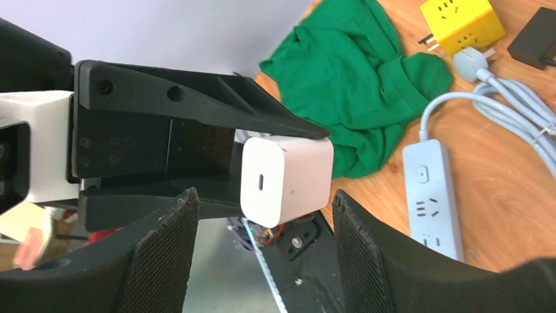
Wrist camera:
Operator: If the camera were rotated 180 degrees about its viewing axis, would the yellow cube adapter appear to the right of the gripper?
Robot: no
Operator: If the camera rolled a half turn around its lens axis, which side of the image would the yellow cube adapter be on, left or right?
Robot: left
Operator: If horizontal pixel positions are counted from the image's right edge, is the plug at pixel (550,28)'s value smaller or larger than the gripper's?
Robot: smaller
